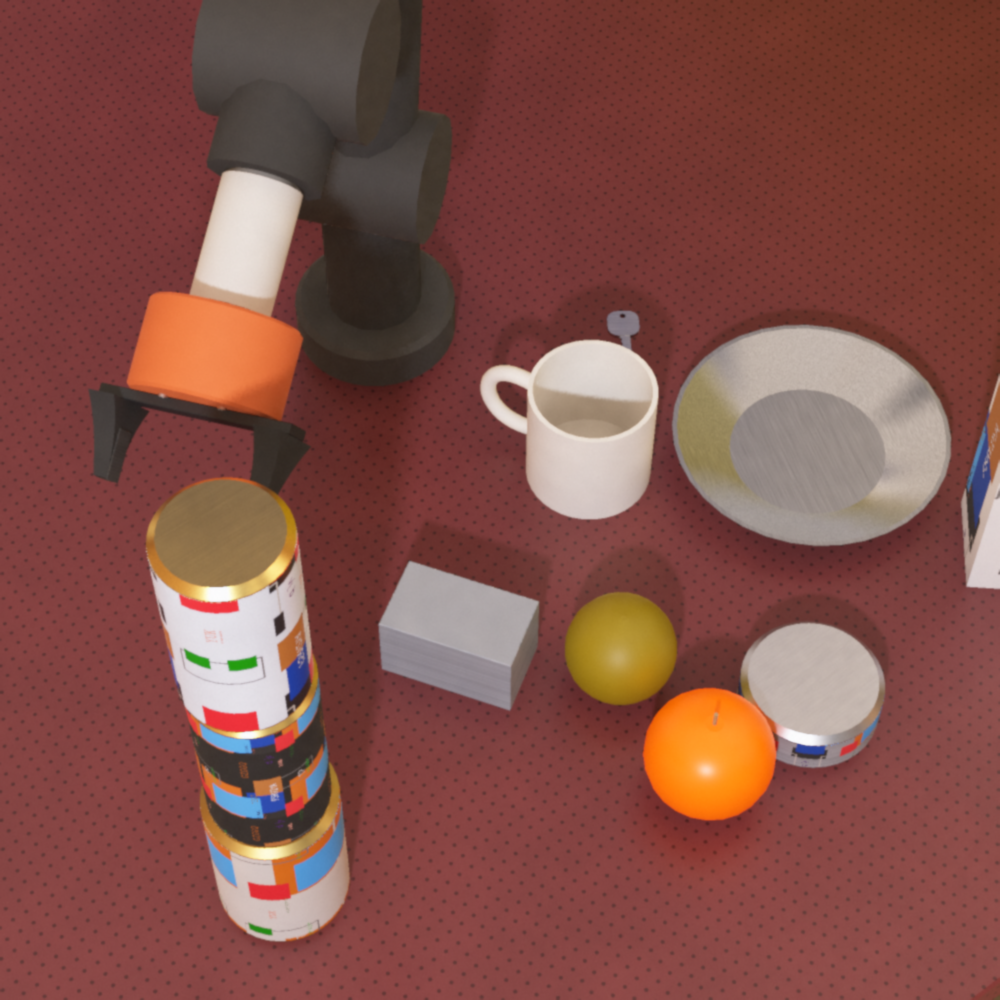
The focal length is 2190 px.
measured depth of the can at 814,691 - 1.28 m
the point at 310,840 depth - 1.15 m
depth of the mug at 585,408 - 1.43 m
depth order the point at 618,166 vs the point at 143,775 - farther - The point at 618,166
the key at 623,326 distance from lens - 1.49 m
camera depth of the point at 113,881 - 1.25 m
